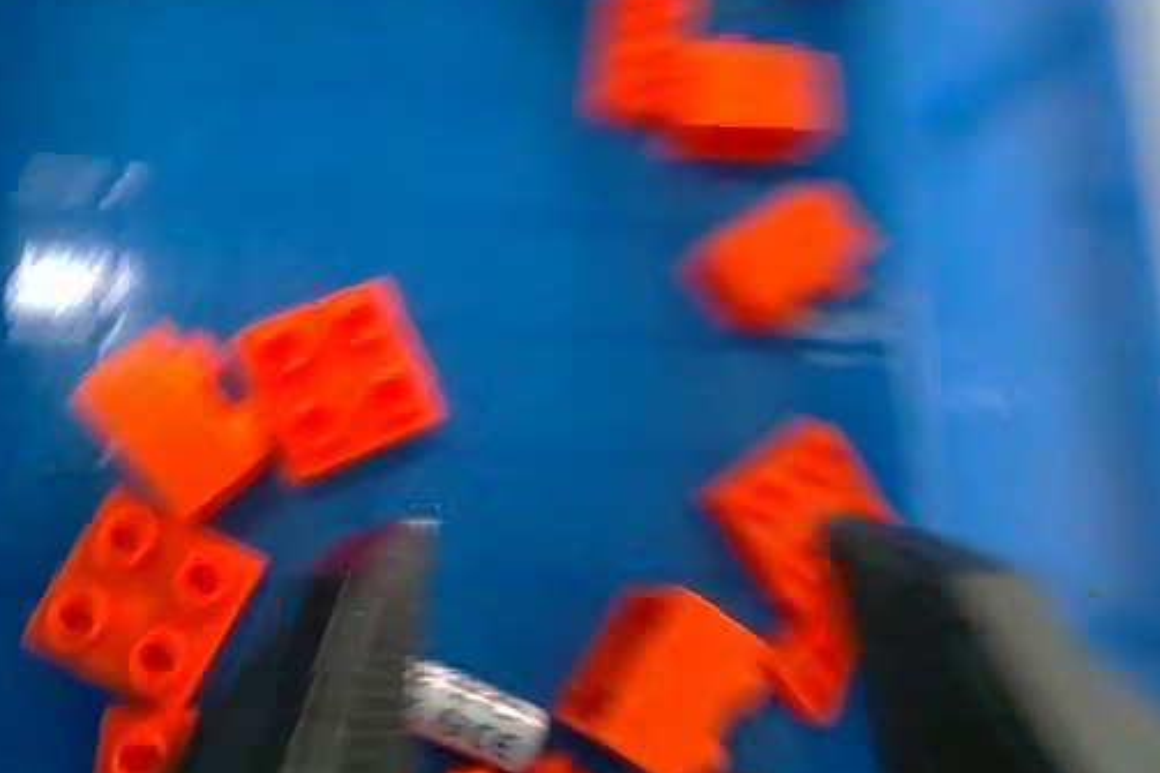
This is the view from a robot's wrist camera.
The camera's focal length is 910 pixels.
Operator: If you average the pixel positions of the battery at pixel column 455, row 707 and the orange cube at pixel column 669, row 672, is the result to the right or left of the battery at pixel column 455, row 707?
Robot: right
Operator: To push the orange cube at pixel column 669, row 672 away from the battery at pixel column 455, row 707, should I put my hand on the left or right side of the orange cube at pixel column 669, row 672, as seen from the camera?
Robot: left
